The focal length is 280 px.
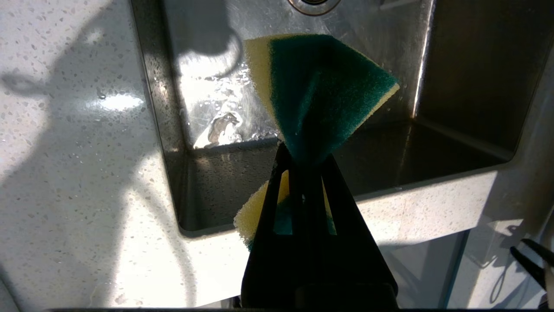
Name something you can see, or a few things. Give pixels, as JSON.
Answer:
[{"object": "sponge", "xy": [320, 90]}]

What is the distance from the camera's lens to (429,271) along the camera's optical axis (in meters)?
0.631

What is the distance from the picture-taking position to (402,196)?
1.220 ft

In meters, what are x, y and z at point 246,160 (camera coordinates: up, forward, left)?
(0.000, 0.467, 0.051)

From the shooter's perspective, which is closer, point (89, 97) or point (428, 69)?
point (89, 97)

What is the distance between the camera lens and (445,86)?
0.532m

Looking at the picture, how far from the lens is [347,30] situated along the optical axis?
1.712 ft

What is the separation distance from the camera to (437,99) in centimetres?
55.1

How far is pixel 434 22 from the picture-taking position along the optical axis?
1.760 feet

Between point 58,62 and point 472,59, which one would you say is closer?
point 58,62

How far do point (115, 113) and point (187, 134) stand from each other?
0.754 feet

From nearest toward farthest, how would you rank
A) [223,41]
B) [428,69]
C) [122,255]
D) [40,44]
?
1. [40,44]
2. [122,255]
3. [223,41]
4. [428,69]

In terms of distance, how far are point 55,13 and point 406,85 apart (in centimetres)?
57.0

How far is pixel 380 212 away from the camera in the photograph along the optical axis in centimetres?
36.9

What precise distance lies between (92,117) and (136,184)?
0.069m

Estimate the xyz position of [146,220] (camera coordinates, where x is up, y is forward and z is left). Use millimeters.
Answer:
(-60, 278, 129)

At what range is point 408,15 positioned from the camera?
21.19 inches

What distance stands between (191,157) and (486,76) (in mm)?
508
